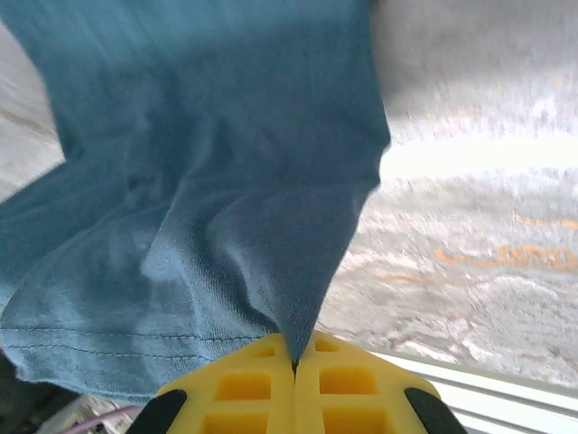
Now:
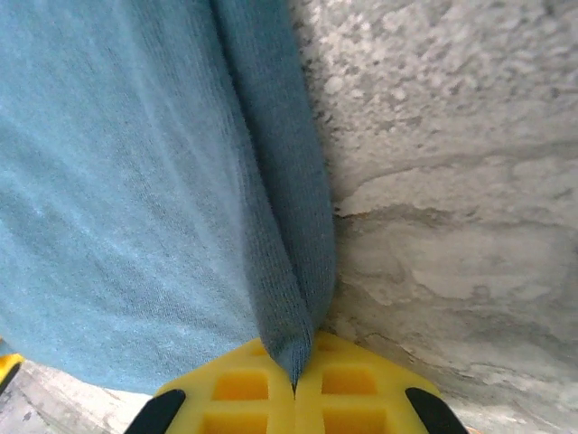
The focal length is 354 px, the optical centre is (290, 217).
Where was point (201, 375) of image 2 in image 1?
on the gripper
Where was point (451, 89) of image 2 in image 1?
out of view
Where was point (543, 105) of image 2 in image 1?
out of view
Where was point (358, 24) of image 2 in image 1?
out of view
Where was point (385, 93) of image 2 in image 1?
out of view
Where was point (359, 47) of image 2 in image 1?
out of view
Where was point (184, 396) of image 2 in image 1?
on the gripper
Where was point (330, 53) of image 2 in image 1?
out of view
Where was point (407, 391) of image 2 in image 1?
on the gripper
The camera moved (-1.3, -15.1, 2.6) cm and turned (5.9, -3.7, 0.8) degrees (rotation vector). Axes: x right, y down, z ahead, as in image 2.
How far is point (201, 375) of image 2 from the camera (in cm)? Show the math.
Match in image 1: it moves with the camera, so can't triangulate
Depth ≈ 6.9 cm
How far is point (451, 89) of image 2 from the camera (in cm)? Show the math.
Match in image 1: out of view, so can't triangulate
Depth ≈ 4.8 cm
